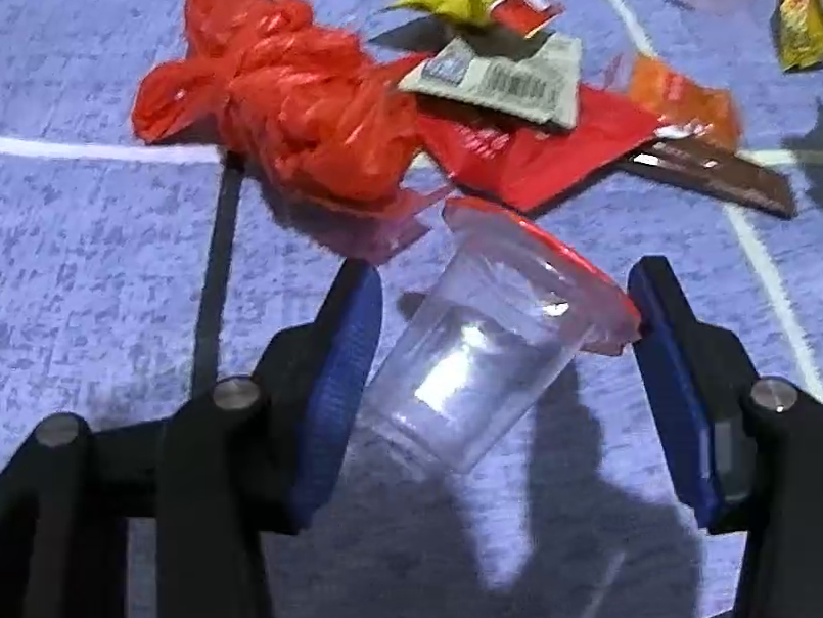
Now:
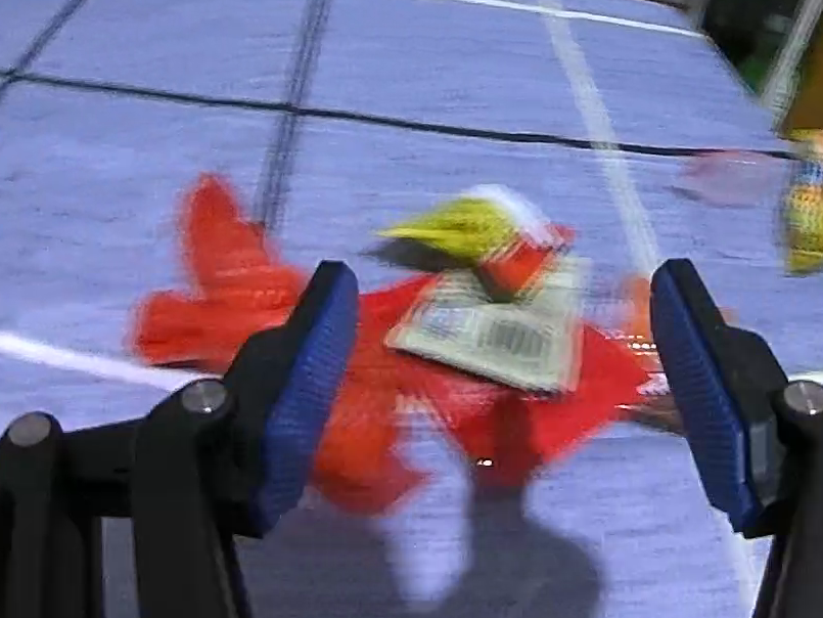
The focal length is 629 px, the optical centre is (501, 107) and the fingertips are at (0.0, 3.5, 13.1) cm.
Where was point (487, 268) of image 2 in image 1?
[486, 28]
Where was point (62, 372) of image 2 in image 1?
[64, 161]
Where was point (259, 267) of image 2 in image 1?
[262, 22]
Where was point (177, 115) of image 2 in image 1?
out of view
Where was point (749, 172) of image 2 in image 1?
out of view
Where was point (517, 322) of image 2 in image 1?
[521, 73]
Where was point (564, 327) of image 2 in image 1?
[567, 81]
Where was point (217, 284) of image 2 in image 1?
[225, 34]
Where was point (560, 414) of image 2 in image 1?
[569, 150]
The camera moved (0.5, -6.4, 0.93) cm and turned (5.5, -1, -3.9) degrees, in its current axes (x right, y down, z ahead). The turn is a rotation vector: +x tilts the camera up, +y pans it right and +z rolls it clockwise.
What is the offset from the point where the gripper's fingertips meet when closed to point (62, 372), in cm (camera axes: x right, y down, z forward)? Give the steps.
Same point in image 1: (64, 161)
Lens distortion: too large to triangulate
Depth by eye ~ 15.6 cm
Right of the camera ~ -14.4 cm
Down from the camera ~ 8.7 cm
Offset = (right, down, depth) - fingertips = (-14.4, 8.7, 15.6) - (0.0, 3.5, 13.1) = (-14.4, 5.2, 2.5) cm
Between the fingers? no
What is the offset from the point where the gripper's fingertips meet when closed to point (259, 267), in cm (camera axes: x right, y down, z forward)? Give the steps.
Same point in image 1: (262, 22)
Lens distortion: too large to triangulate
Depth by eye ~ 17.2 cm
Right of the camera ~ -7.1 cm
Down from the camera ~ 4.7 cm
Offset = (right, down, depth) - fingertips = (-7.1, 4.7, 17.2) - (0.0, 3.5, 13.1) = (-7.1, 1.2, 4.1) cm
Between the fingers? no
